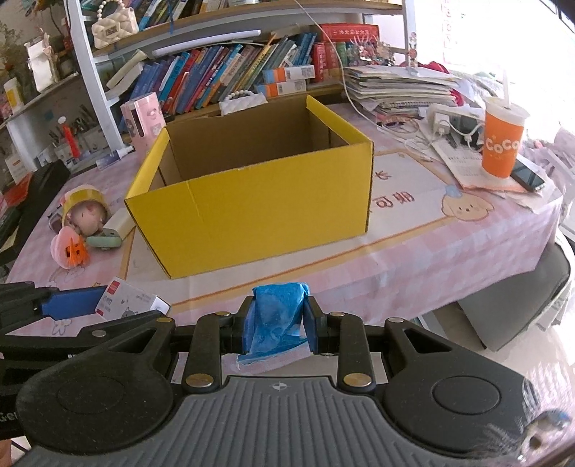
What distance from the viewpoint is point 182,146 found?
0.394 metres

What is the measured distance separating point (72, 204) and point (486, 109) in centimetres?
66.6

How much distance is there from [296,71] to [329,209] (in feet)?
1.930

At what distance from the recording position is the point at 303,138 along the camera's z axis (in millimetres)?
425

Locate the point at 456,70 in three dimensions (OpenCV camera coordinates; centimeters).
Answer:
(90.8, -85.5, 93.2)

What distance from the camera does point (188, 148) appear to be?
39.9 cm

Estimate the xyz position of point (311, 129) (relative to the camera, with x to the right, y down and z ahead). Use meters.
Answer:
(0.056, -0.178, 0.411)

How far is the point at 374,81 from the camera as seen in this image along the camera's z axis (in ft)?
1.695

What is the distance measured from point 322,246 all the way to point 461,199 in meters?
0.235

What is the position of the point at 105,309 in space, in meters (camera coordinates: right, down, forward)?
(-0.109, 0.045, 0.141)

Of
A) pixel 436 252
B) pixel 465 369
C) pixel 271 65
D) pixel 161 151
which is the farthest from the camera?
pixel 271 65

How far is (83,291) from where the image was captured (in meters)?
0.141

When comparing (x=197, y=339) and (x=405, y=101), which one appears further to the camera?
(x=405, y=101)

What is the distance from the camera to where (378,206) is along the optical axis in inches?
13.47

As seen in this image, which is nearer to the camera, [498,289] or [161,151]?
[161,151]

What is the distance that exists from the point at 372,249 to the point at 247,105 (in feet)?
1.672

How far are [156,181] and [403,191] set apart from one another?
1.099ft

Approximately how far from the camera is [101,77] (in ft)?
1.838

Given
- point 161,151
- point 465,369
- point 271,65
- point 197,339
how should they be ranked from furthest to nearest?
point 271,65 > point 161,151 > point 197,339 > point 465,369

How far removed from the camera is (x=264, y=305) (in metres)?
0.137

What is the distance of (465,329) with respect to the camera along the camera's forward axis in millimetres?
843

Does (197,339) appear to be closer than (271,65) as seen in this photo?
Yes

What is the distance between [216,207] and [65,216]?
0.284 metres
